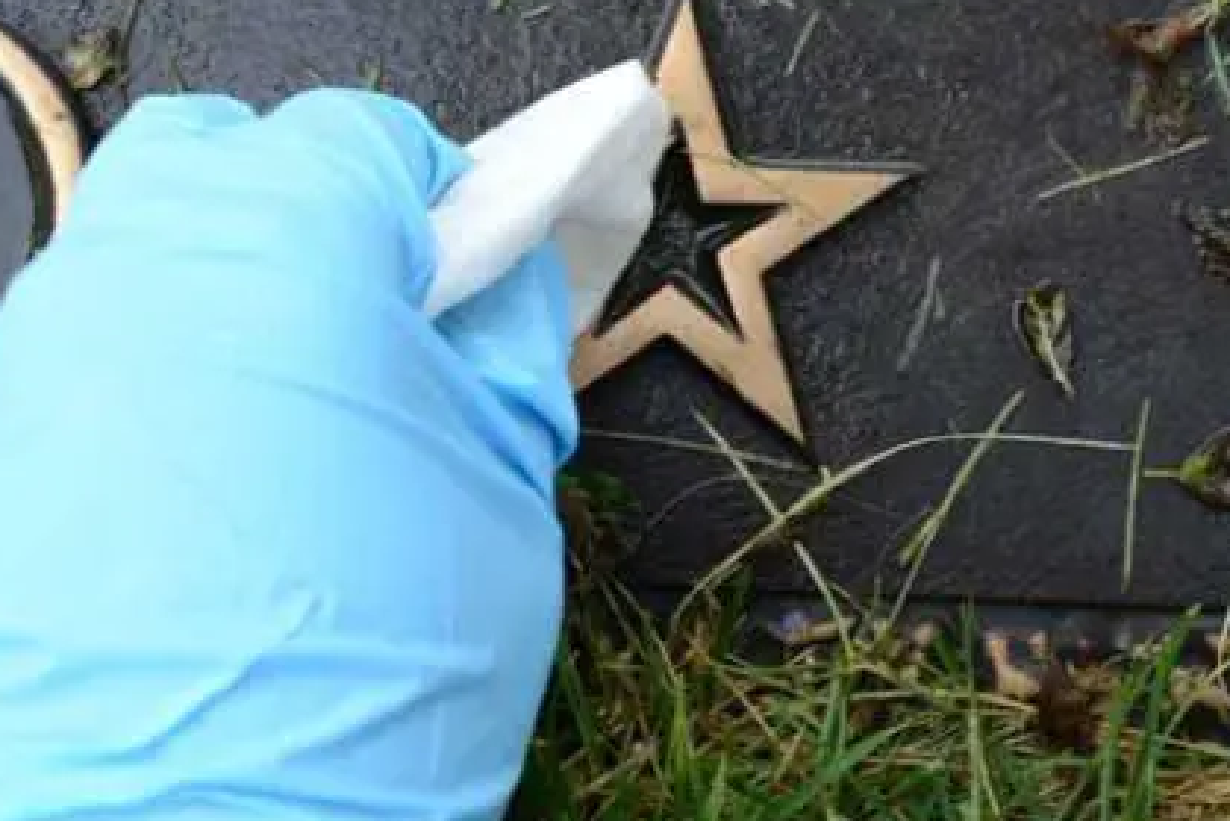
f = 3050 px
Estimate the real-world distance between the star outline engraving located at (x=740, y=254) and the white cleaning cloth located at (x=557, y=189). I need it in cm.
5.2 centimeters
